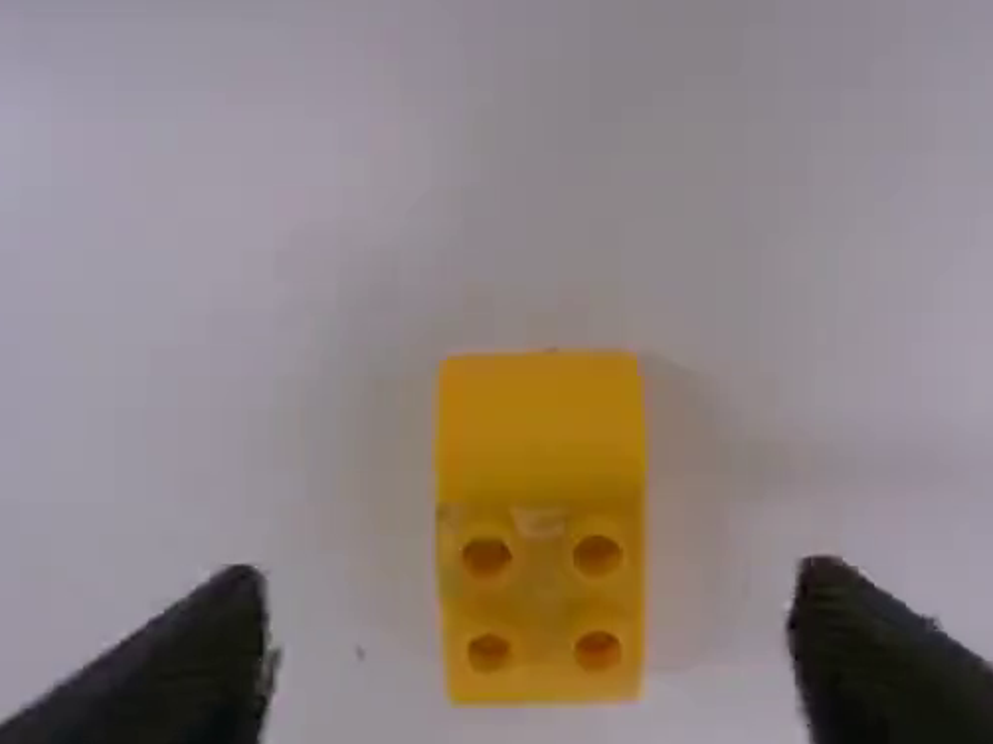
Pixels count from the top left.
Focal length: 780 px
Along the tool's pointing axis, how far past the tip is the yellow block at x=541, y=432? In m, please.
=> 0.020 metres.
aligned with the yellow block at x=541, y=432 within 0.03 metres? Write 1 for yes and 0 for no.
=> 1
